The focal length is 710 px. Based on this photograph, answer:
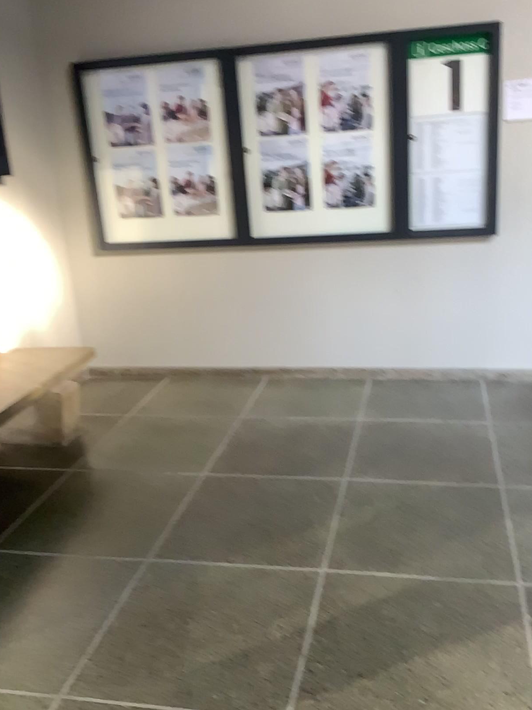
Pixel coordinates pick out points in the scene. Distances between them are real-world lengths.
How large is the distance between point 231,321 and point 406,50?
1913 mm

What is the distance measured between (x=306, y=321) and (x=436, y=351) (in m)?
0.82

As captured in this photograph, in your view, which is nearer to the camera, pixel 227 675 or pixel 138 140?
pixel 227 675

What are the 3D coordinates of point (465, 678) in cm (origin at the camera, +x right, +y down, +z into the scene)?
(57, 93, 203)

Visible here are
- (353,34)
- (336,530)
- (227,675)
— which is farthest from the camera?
(353,34)

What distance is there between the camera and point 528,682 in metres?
1.99

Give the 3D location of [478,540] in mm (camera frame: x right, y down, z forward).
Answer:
(809, 703, 2671)

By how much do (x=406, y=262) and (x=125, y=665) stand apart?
2.85 m

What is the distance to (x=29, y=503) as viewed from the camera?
10.5ft

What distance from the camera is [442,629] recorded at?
222cm

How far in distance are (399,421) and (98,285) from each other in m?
2.20

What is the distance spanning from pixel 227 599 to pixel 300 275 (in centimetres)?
239

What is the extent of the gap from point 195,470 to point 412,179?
2.06 meters

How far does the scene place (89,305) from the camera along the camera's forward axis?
4.78 meters

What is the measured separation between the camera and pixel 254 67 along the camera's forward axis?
4.06 meters

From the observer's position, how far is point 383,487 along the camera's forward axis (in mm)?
3115

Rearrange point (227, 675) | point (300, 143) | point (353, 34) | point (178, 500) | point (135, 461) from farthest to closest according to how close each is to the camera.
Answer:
point (300, 143) > point (353, 34) > point (135, 461) > point (178, 500) > point (227, 675)

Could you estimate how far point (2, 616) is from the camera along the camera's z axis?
8.07 feet

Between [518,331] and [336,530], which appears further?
[518,331]

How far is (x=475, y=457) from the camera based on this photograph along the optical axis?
3.32m

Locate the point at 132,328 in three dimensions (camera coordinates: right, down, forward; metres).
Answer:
(-0.90, -0.18, 4.77)

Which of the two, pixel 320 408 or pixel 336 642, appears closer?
pixel 336 642

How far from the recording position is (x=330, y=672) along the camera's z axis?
2.09 metres
